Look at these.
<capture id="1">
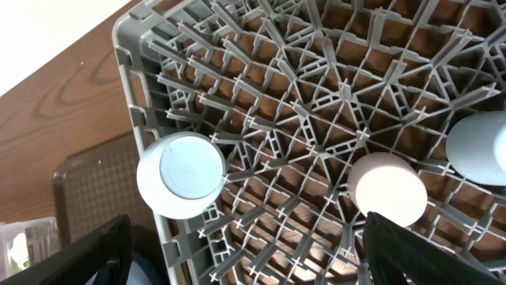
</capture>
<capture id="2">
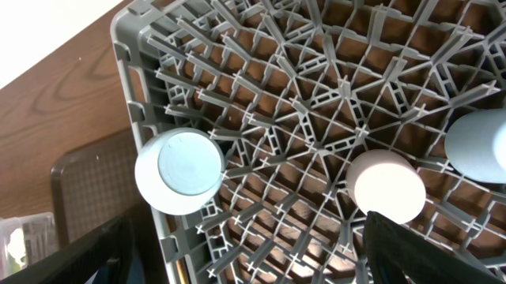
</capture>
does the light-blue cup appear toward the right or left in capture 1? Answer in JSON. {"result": "right"}
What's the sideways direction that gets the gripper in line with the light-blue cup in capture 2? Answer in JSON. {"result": "right"}
